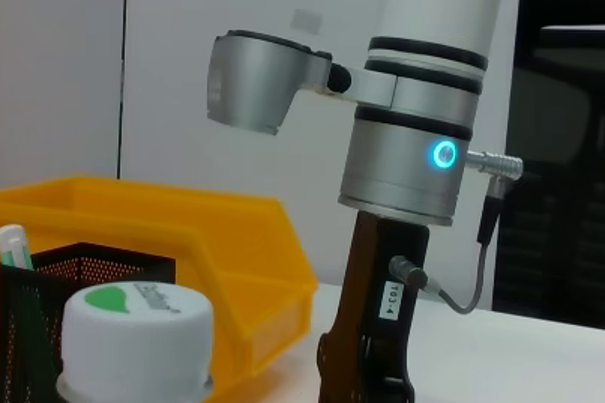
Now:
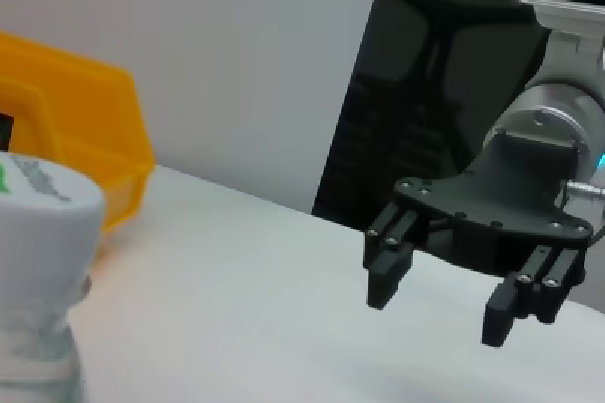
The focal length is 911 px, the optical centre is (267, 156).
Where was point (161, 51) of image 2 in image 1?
[313, 175]
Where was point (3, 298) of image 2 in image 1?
out of view
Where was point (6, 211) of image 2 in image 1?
[127, 327]
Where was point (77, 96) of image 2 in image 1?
[236, 231]
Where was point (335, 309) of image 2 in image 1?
out of view
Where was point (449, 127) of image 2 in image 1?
out of view
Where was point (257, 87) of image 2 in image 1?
hidden
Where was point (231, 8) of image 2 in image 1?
hidden
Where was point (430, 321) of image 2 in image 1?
out of view
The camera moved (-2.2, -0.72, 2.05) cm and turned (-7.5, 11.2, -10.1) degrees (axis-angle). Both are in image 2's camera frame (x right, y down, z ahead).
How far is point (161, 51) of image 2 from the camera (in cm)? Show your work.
In image 1: (313, 175)
Lens distortion: small
With the camera's turn undone = (313, 175) rotated by (7.5, -11.2, 10.1) degrees = (141, 47)
Parallax in x = 141 - 161 = -20 px
Pixels from centre = 141 - 267 = -126 px
Depth = (focal length * move right - pixels from centre * move ahead) / parallax = (911 * (-2.2) - (-126) * 2.05) / (-20) = (-2004.2 - (-258.3)) / (-20) = -1745.9 / (-20) = 87.3 cm
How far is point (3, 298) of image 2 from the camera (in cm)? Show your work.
In image 1: out of view, so can't triangulate
Estimated depth: about 15.8 cm
